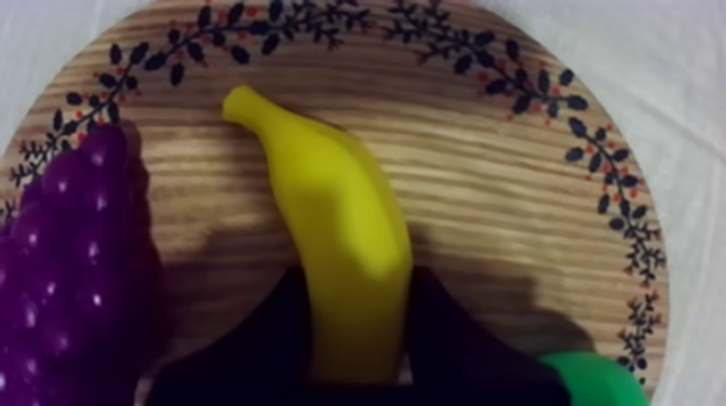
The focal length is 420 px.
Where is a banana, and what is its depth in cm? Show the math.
Position in the image: (335, 238)
Edges: (294, 241), (398, 205)
Size in the image = sqrt((398 - 294)^2 + (241 - 205)^2) = 110 px
Real size ≈ 3.2 cm
Depth = focal length * real size / size in the image = 420 * 3.2 / 110 = 12.2 cm
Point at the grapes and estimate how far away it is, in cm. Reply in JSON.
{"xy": [65, 282], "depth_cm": 9.2}
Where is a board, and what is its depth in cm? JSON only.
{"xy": [487, 162], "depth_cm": 13.7}
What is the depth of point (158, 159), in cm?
12.8
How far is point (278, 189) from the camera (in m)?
0.121
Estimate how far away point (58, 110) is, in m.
0.118
